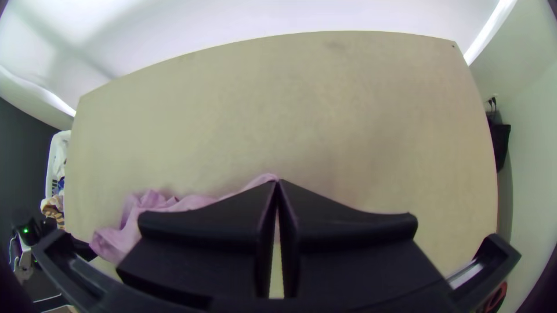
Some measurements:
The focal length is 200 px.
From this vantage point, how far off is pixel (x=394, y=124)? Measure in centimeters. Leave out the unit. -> 26.6
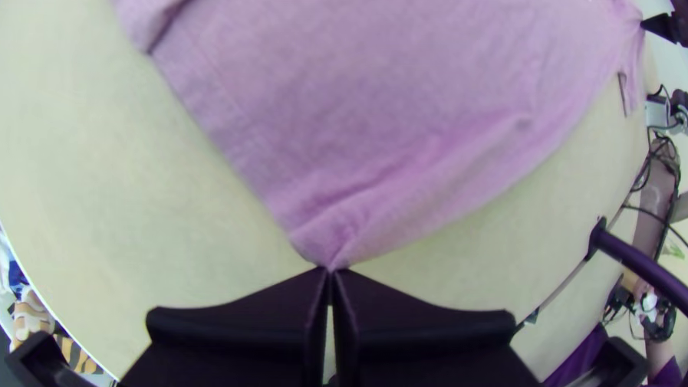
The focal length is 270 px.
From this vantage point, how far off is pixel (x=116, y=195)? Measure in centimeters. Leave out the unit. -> 12.0
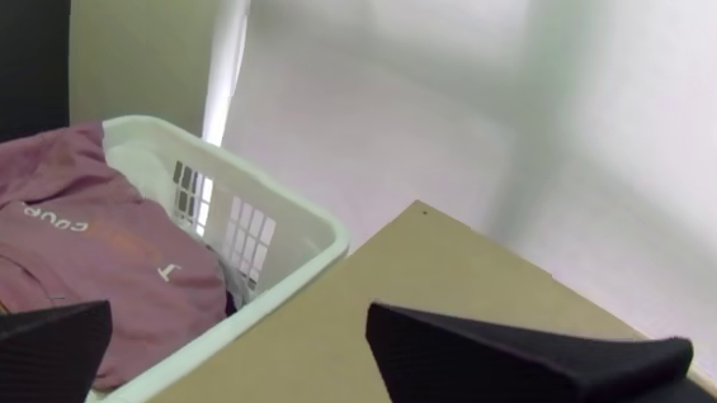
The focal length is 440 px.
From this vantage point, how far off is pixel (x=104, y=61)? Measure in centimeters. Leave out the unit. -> 88.5
